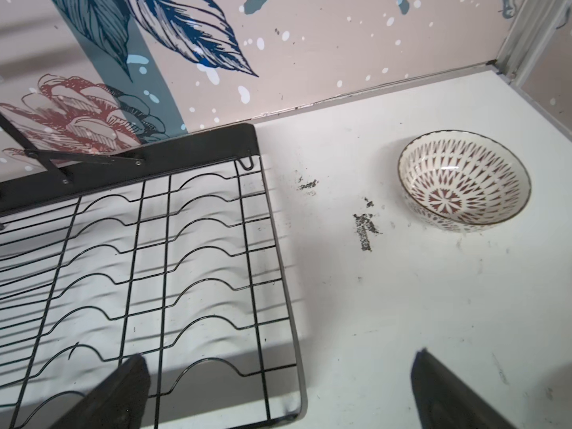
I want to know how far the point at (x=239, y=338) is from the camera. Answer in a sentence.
The depth of the point at (x=239, y=338) is 26.1cm.
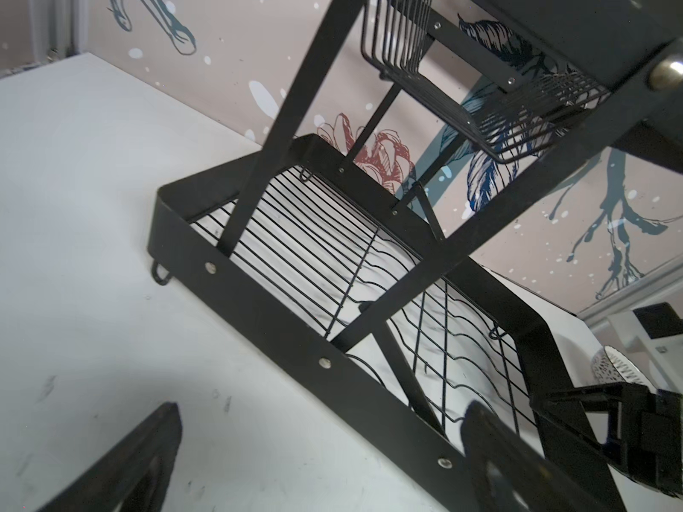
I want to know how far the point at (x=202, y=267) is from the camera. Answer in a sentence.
The depth of the point at (x=202, y=267) is 19.1cm.
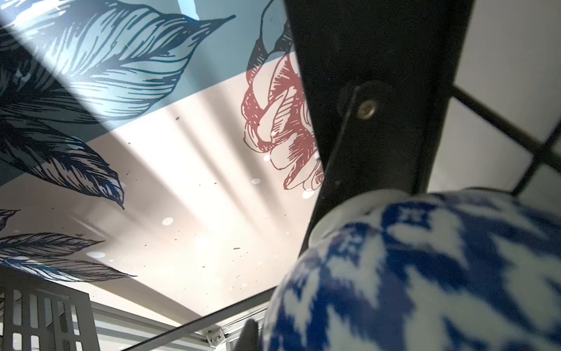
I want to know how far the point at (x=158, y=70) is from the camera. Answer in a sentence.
The depth of the point at (x=158, y=70) is 20.5cm.
